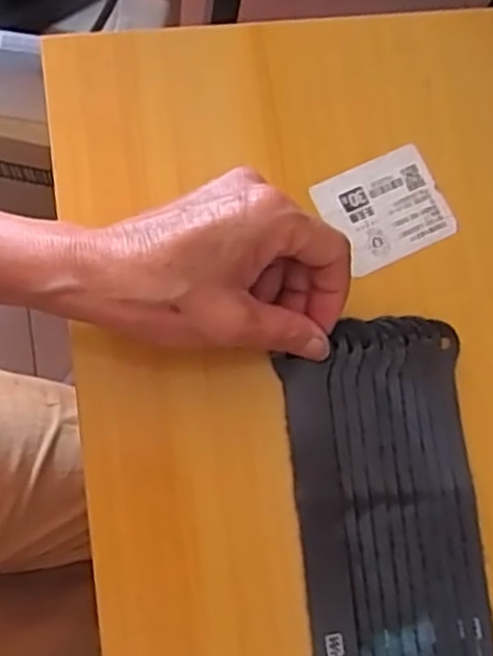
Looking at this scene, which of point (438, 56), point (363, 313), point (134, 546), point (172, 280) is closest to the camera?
point (172, 280)

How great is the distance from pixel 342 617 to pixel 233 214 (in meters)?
0.175

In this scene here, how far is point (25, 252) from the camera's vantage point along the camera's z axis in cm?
27.0

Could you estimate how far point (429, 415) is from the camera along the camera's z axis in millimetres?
332

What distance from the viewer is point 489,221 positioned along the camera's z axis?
14.43 inches

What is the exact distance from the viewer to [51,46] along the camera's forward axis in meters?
0.353

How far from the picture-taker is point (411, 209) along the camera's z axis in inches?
14.10

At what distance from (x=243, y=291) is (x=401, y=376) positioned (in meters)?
0.089

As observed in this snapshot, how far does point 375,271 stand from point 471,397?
0.073m

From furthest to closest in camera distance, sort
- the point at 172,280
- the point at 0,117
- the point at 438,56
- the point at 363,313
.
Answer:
the point at 0,117 → the point at 438,56 → the point at 363,313 → the point at 172,280

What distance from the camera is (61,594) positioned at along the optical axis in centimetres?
49.6

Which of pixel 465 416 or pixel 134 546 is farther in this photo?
pixel 465 416

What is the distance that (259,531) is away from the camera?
0.314 meters

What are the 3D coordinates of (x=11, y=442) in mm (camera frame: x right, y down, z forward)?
(-139, 68, 422)

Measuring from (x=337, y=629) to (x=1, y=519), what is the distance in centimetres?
22.1

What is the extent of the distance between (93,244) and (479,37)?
233mm

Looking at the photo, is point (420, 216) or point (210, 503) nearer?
point (210, 503)

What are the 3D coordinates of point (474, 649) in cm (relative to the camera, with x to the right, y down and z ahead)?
(9.9, 14.0, 31.8)

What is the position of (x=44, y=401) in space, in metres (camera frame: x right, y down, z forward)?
(-0.124, 0.045, 0.439)

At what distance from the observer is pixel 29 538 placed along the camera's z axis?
437 mm

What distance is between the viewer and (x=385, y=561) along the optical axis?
1.043 ft
